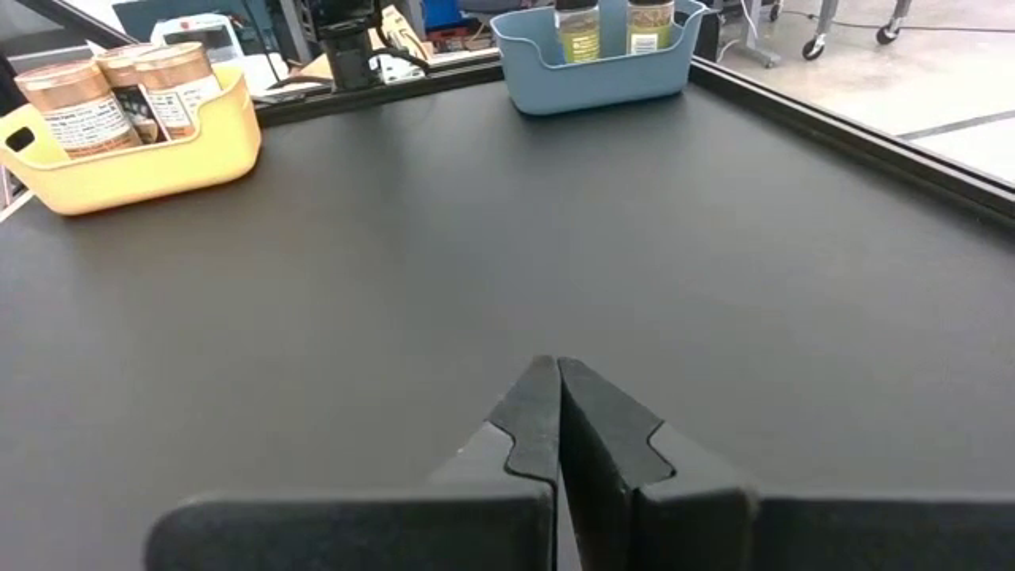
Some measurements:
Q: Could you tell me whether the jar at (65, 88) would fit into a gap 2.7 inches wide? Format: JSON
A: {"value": true}
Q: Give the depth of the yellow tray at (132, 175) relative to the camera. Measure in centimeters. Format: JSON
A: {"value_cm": 45.1}
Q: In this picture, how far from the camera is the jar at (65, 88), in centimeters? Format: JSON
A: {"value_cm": 41.2}
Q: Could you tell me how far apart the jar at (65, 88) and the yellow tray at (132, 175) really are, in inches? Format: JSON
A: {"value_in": 3.0}
